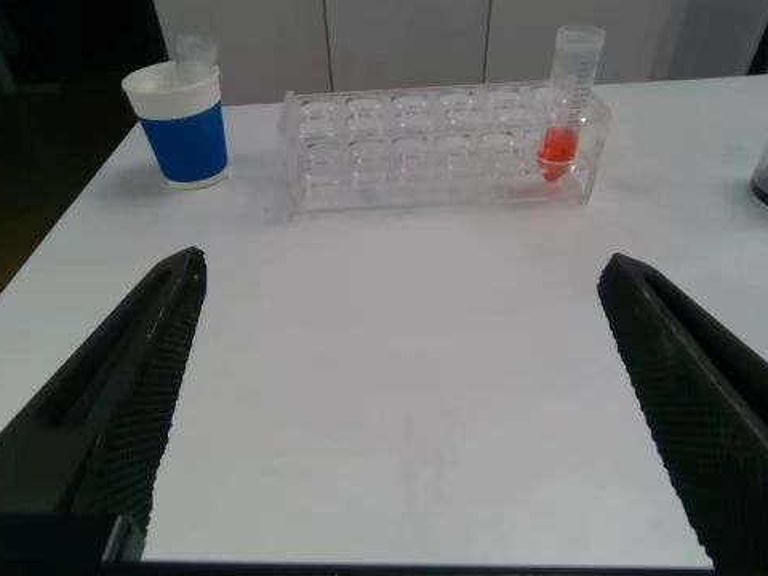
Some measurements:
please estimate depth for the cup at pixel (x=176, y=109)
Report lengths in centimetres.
40.6 cm
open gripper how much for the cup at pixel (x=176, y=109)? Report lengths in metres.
0.063 m
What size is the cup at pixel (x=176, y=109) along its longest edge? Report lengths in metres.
0.109 m
